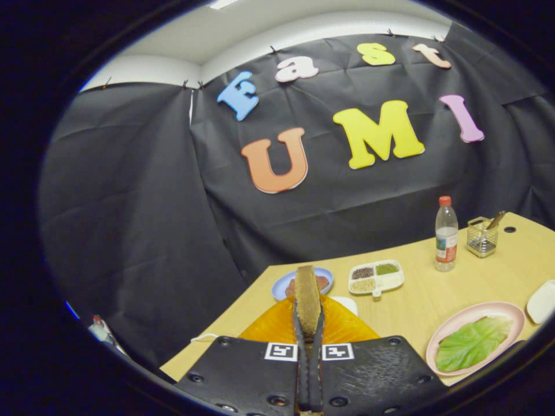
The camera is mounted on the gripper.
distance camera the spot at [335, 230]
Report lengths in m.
Around 0.806 meters

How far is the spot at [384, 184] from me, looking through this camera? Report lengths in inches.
Around 27.5 inches

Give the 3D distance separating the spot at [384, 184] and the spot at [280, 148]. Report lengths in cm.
Around 51.1 centimeters

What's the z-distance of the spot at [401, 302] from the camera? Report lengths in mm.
Around 316 millimeters

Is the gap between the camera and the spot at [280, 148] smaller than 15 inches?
Nope

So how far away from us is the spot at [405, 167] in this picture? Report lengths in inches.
Around 25.5 inches

